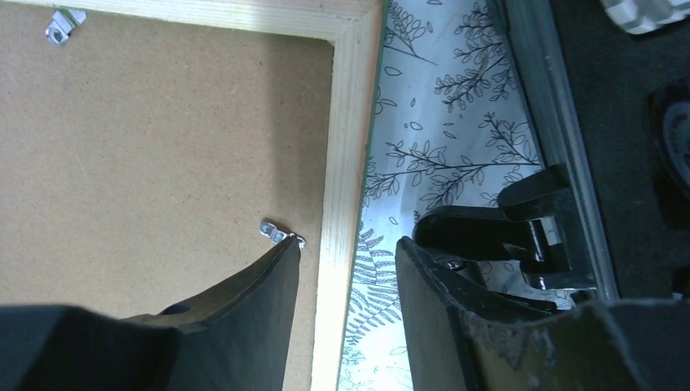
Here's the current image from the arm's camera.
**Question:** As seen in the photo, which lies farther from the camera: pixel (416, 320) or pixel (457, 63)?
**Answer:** Pixel (457, 63).

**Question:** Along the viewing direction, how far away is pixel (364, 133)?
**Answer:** 14.8 centimetres.

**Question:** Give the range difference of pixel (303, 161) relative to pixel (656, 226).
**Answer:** 6.1 centimetres.

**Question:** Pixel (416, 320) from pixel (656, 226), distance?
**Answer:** 6.9 centimetres.

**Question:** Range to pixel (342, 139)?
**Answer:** 15.0 centimetres.

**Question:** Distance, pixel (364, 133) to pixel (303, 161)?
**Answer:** 2.9 centimetres.

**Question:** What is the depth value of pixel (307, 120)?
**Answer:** 14.6 centimetres.

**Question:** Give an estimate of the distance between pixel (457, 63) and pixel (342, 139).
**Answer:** 5.4 centimetres.

